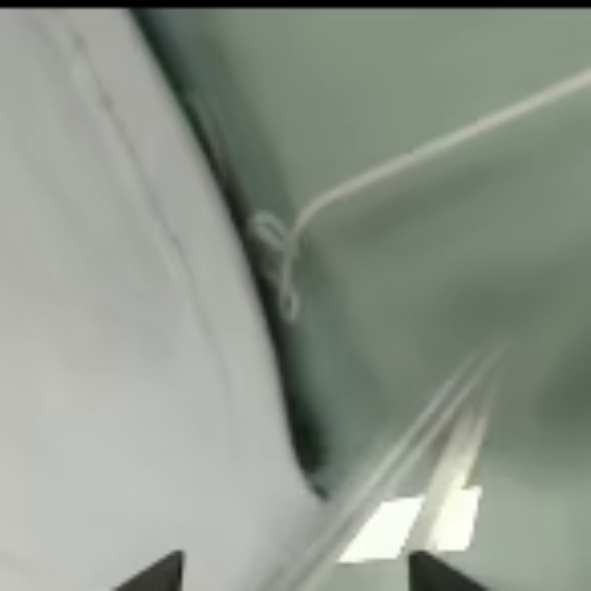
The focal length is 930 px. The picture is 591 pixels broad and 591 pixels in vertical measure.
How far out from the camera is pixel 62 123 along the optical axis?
0.20 metres

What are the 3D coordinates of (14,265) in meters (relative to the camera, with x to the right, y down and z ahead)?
(-0.068, -0.007, 0.227)

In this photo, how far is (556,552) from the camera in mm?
186

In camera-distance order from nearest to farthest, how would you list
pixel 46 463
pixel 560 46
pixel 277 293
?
1. pixel 560 46
2. pixel 277 293
3. pixel 46 463

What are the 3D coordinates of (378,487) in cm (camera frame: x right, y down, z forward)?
(1.9, 4.3, 20.3)

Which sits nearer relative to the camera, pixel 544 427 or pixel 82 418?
pixel 544 427

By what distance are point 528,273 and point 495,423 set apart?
0.03 meters

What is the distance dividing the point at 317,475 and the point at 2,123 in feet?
0.34

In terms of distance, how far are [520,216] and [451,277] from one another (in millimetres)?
18

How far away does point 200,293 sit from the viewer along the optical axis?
0.20 metres

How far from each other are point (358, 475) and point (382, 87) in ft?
0.29

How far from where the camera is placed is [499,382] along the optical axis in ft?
0.56

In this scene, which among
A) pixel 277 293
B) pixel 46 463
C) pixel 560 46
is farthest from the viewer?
pixel 46 463

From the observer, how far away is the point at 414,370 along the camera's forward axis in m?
0.18

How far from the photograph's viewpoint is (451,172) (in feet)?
0.51

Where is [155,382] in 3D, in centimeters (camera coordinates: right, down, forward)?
(-3.4, 2.1, 22.3)

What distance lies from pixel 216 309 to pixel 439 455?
0.185 feet

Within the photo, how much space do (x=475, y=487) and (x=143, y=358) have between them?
3.30 inches

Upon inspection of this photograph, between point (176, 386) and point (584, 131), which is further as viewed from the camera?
point (176, 386)

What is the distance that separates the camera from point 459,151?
15.3cm

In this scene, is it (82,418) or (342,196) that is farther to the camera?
(82,418)

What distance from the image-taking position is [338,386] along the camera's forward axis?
19.4cm

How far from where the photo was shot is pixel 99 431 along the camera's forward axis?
0.807ft
